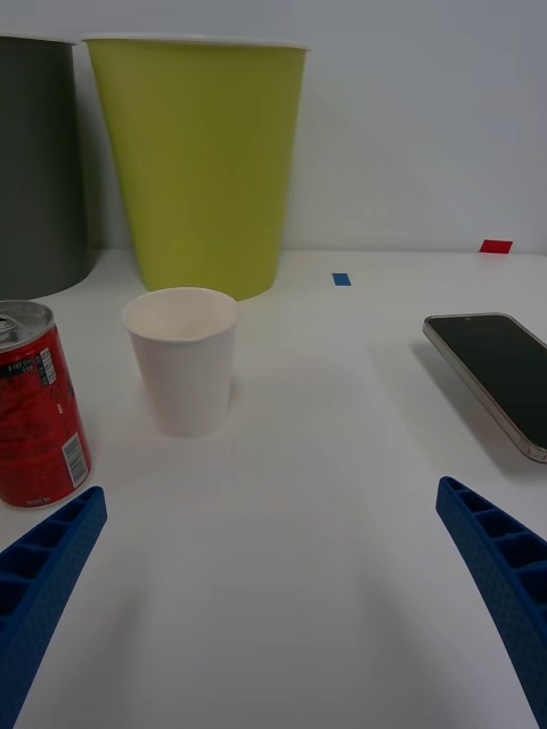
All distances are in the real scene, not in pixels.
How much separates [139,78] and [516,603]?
1.332 feet

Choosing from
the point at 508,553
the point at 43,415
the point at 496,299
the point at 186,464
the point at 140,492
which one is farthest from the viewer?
the point at 496,299

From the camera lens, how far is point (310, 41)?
1.601 ft

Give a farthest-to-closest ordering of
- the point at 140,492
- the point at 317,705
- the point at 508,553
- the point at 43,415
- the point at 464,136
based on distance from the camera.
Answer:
the point at 464,136 > the point at 140,492 > the point at 43,415 > the point at 317,705 > the point at 508,553

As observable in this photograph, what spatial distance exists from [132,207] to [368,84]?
0.313 meters

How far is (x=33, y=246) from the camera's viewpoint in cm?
44.3

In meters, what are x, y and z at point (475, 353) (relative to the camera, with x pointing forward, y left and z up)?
(0.327, -0.150, 0.009)

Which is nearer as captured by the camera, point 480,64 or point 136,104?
point 136,104

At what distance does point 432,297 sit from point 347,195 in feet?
0.623

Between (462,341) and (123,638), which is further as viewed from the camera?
(462,341)

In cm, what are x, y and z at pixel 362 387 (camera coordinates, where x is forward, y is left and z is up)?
(35.5, -7.2, -1.8)

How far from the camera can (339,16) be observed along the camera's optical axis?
0.477 metres

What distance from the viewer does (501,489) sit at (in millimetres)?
270

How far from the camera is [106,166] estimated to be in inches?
21.21

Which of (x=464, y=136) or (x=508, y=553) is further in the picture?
(x=464, y=136)

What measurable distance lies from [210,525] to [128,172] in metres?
0.330

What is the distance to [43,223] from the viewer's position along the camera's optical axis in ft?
1.441

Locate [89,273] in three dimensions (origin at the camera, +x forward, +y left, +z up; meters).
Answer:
(0.528, 0.216, 0.109)

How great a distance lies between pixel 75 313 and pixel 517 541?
43.2cm

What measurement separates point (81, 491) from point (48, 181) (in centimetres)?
31.8

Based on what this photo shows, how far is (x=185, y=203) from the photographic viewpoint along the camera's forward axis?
1.335 feet

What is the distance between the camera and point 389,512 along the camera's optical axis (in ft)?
0.833

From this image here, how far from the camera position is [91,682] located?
7.02 inches
